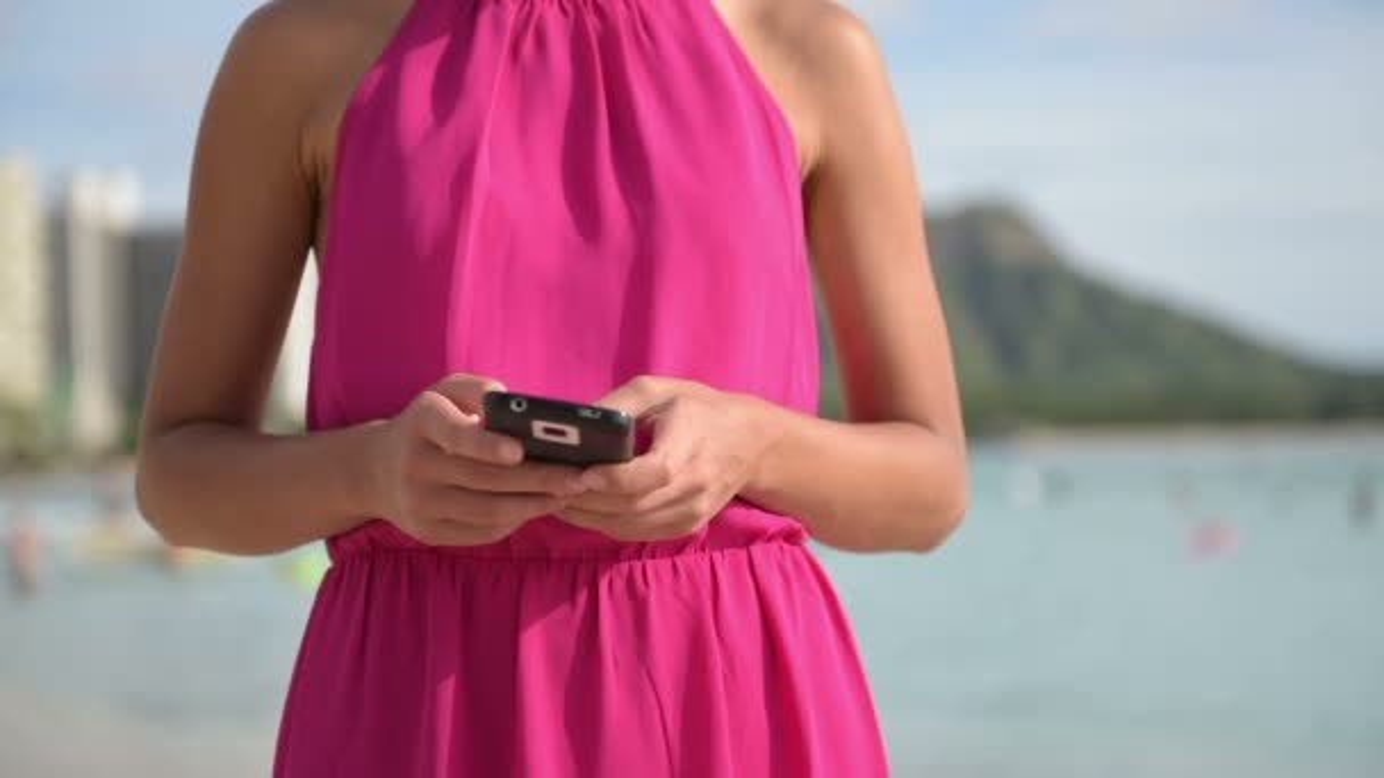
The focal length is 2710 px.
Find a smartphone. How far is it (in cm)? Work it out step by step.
Pixel: (561, 428)
Edges: (481, 412), (633, 444)
Apparent size = √((633 − 481)² + (444 − 412)²) = 155 px
Actual size ≈ 8.1 cm
Depth = focal length × actual size ÷ apparent size = 2710 × 8.1 ÷ 155 = 141.6 cm
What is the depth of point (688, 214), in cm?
159.9
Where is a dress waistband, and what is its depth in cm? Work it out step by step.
Pixel: (579, 542)
Edges: (328, 551), (806, 533)
Apparent size = √((806 − 328)² + (551 − 533)²) = 478 px
Actual size ≈ 28.3 cm
Depth = focal length × actual size ÷ apparent size = 2710 × 28.3 ÷ 478 = 160.4 cm
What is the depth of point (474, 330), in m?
1.58
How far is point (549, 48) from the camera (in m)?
1.66
